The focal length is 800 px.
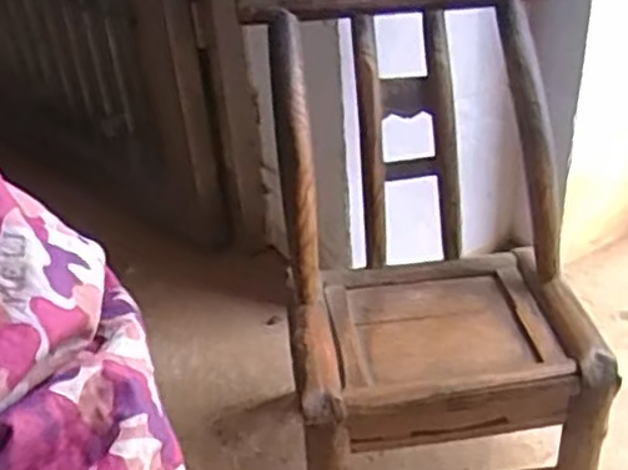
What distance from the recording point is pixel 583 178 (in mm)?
1356

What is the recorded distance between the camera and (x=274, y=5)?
905mm

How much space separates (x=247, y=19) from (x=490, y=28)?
0.314 m

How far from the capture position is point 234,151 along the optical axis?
4.387ft

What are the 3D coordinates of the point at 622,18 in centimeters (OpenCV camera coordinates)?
(48.6, -34.2, 122.5)

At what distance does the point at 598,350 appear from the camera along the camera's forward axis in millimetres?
855

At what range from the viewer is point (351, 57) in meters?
0.967

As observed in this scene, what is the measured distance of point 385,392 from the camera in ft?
2.774

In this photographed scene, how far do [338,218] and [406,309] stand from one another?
25.5 cm

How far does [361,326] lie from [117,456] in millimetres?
701

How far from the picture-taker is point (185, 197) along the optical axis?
4.946ft

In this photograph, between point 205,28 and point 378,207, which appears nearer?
point 378,207

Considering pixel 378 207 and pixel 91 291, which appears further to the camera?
pixel 378 207

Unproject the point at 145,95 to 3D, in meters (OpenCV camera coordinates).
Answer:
(-0.267, -0.224, 1.298)

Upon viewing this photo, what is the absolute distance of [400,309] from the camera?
0.963 metres

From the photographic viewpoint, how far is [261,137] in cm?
128.3

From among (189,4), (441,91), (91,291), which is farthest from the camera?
(189,4)

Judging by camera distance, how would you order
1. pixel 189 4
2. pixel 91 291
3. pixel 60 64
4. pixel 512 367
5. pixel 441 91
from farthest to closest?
pixel 60 64
pixel 189 4
pixel 441 91
pixel 512 367
pixel 91 291

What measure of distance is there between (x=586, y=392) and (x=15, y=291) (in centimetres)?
72.3

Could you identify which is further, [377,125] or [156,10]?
[156,10]

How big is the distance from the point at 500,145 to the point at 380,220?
0.340 m

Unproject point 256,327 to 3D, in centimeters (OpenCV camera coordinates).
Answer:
(-8.8, 14.4, 126.5)

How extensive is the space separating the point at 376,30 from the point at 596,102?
56.7cm
